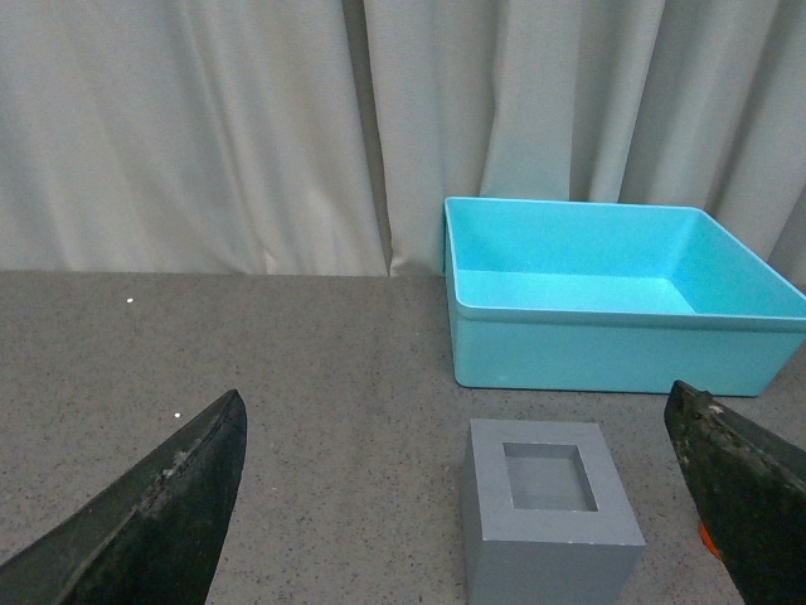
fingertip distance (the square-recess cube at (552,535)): 22.1cm.
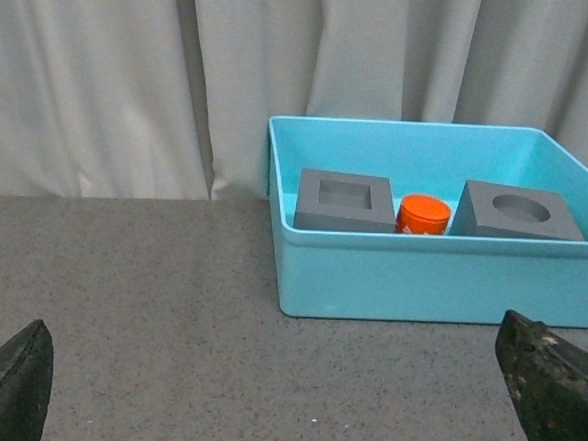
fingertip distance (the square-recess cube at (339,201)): 42.8cm.
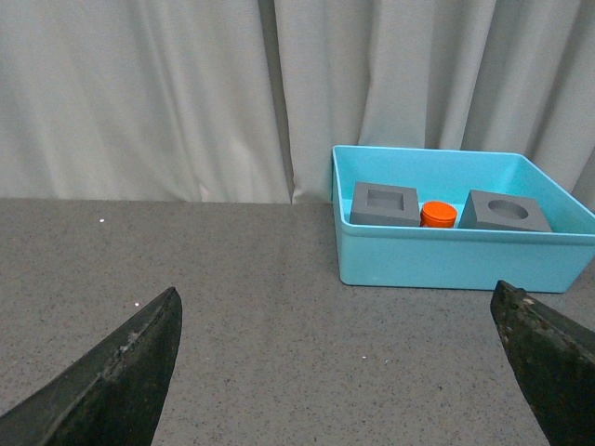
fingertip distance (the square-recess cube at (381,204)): 42.9cm.
